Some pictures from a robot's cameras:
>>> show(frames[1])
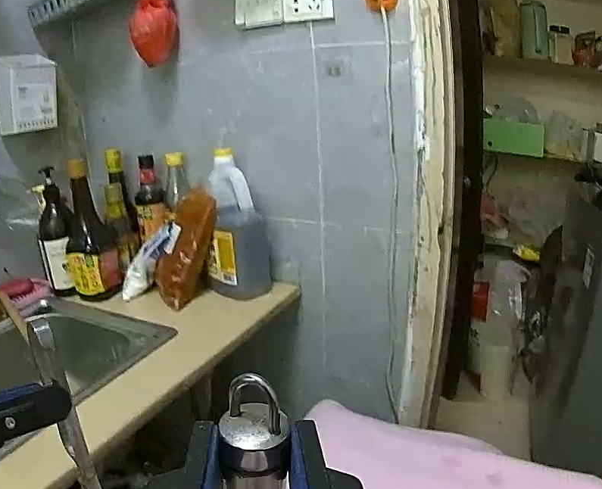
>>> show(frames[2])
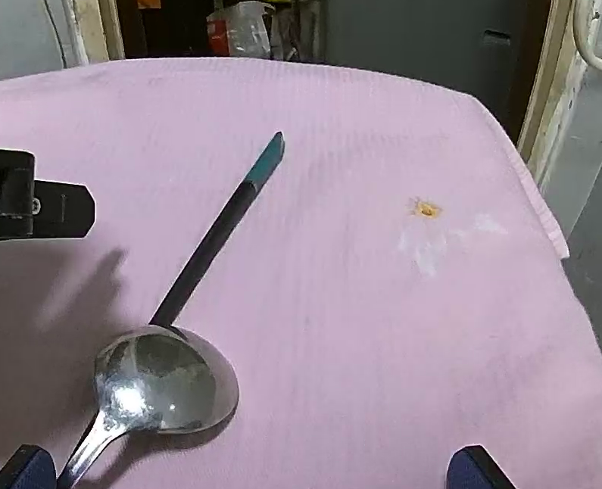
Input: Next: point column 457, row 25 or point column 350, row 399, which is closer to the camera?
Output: Point column 350, row 399 sits closer.
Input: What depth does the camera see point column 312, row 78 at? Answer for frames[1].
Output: Maybe 709 mm.
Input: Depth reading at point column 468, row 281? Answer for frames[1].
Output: Around 1495 mm.
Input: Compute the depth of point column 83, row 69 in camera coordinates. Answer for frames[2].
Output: 299 mm.
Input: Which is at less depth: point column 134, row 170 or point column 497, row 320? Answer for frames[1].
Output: Pretty sure it's point column 134, row 170.
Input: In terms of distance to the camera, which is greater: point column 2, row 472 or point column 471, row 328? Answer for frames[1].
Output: Point column 471, row 328, it's more distant.
